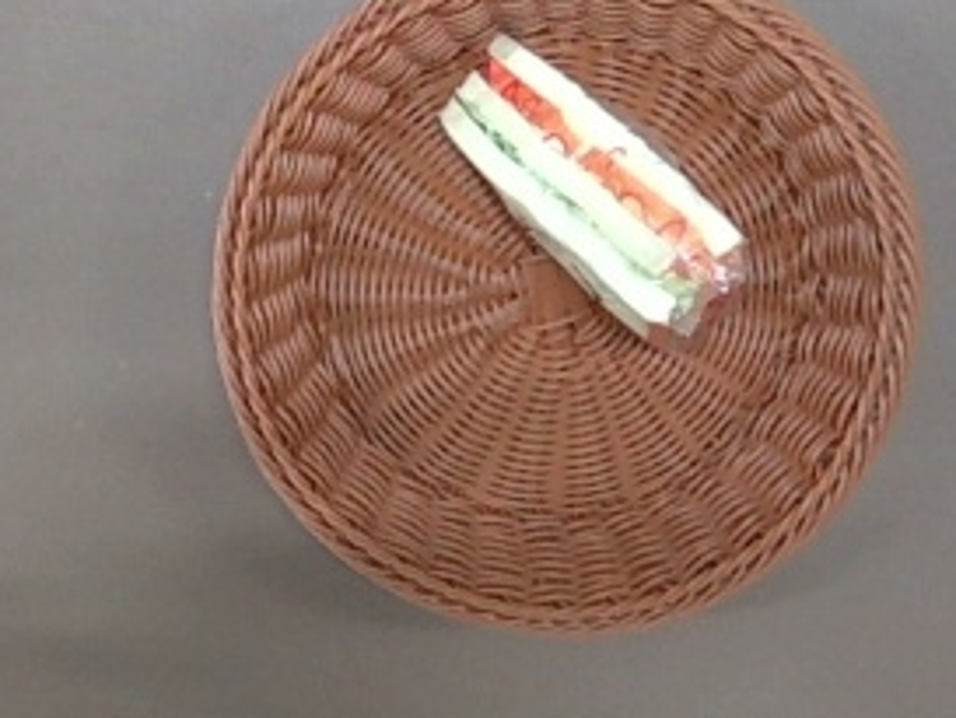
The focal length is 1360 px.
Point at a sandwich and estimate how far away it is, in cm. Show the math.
Pixel: (593, 187)
Opposite edges: (540, 238), (642, 136)
Apparent size = √((642 - 540)² + (238 - 136)²) = 144 px
Real size ≈ 5.5 cm
Depth = focal length × real size / apparent size = 1360 × 5.5 / 144 = 51.9 cm
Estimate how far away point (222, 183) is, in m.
0.617
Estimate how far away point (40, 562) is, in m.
0.648
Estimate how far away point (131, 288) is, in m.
0.626
